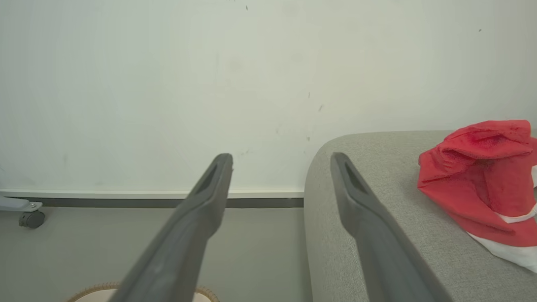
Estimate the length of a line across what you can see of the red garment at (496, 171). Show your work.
Actual size ≈ 13.7 cm
Edge pixels: (470, 234), (518, 120)
Size in pixels = √((518 - 470)² + (234 - 120)²) = 124 px
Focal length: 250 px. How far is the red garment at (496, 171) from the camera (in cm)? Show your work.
Distance from the camera = focal length × actual size / size in pixels = 250 × 13.7 / 124 = 27.6 cm
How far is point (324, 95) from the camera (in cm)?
65.1
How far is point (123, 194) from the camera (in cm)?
81.4
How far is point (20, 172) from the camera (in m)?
0.780
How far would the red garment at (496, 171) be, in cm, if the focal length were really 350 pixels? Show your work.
Distance from the camera = focal length × actual size / size in pixels = 350 × 13.7 / 124 = 38.7 cm
